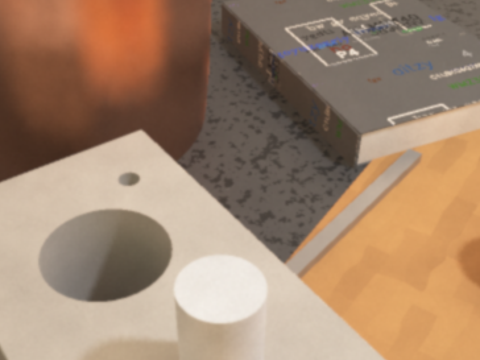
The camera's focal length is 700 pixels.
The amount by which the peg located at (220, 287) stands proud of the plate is 39 mm.
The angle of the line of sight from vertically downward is 52 deg.
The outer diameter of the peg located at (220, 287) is 25 mm.
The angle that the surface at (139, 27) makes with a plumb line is 1 deg.
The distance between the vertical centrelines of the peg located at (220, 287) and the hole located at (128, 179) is 104 mm.
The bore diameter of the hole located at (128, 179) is 9 mm.
